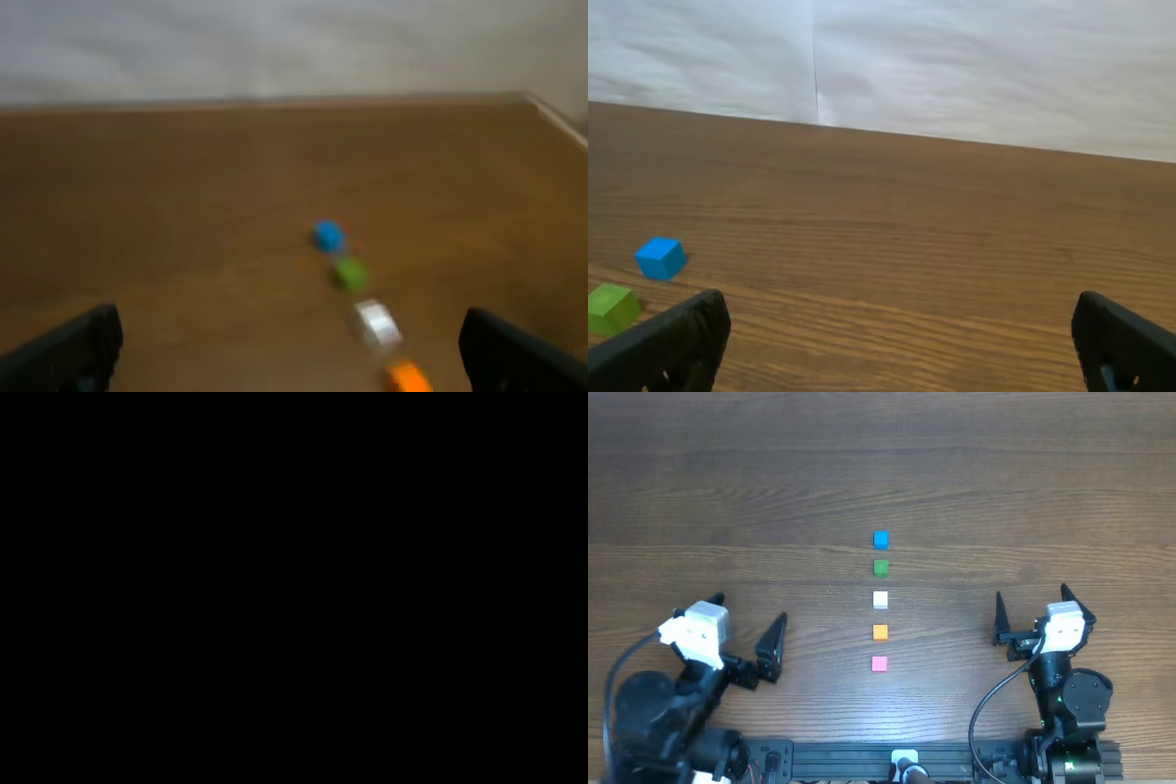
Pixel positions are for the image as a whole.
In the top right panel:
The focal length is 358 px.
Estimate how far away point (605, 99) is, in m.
0.683
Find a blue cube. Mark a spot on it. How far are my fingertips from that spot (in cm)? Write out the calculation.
Where the fingertips would meet: at (901, 309), depth ≈ 9.9 cm
Blue cube: at (660, 258), depth ≈ 31.3 cm
Ahead = object depth - fingertip depth = 31.3 - 9.9 = 21.4 cm
Right of the fingertips ≈ -21.2 cm
Down from the fingertips ≈ 2.1 cm
Distance = sqrt(ahead^2 + right^2 + down^2) = sqrt(21.4^2 + (-21.2)^2 + 2.1^2) = 30.2 cm
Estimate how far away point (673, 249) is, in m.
0.325
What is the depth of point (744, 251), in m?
0.362
